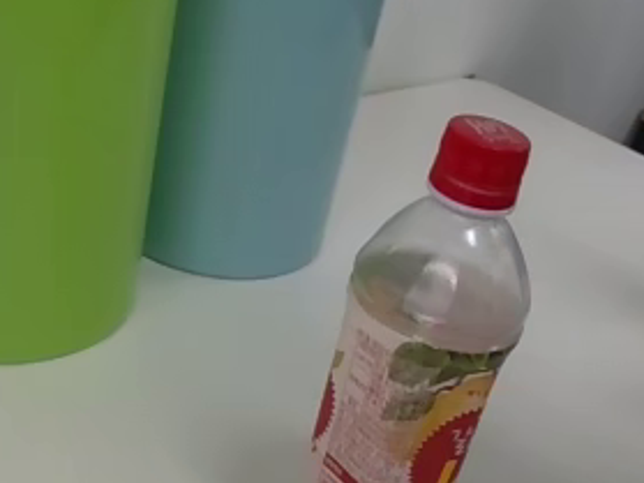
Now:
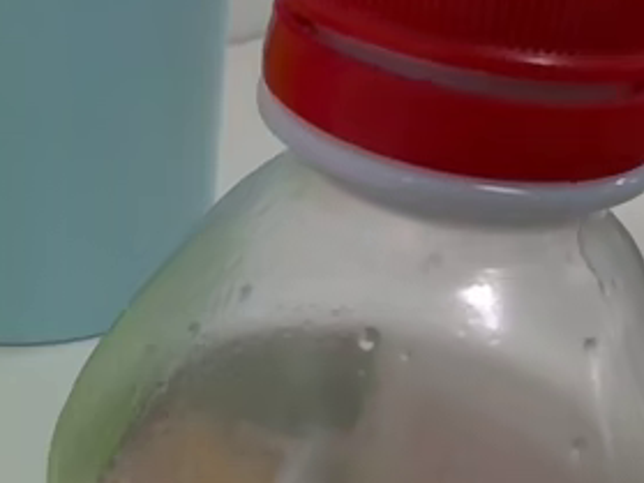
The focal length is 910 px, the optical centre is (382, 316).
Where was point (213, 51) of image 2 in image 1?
[348, 125]
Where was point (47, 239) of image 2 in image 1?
[246, 219]
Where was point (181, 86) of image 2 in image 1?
[329, 143]
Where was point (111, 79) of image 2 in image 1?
[297, 137]
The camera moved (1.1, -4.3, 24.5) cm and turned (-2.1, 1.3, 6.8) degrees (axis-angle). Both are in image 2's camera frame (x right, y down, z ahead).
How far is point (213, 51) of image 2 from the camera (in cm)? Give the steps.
Same point in image 1: (348, 125)
Lens distortion: small
Corrected for the turn = (348, 125) rotated by (2.1, -1.3, -6.8) degrees = (302, 96)
Disparity in x = 302 - 213 = 89 px
Pixels from centre = 302 - 382 = -80 px
Depth = (focal length · move right - pixels from centre · move ahead) / disparity = (910 · 1.1 - (-80) · 24.5) / 89 = (1001 - (-1960)) / 89 = 2961 / 89 = 33.3 cm
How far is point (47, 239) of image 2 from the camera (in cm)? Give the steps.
Same point in image 1: (246, 219)
Lens distortion: small
Corrected for the turn = (246, 219) rotated by (2.1, -1.3, -6.8) degrees = (212, 203)
Disparity in x = 212 - 47 = 165 px
Pixels from centre = 212 - 382 = -170 px
Depth = (focal length · move right - pixels from centre · move ahead) / disparity = (910 · 1.1 - (-170) · 24.5) / 165 = (1001 - (-4165)) / 165 = 5166 / 165 = 31.3 cm
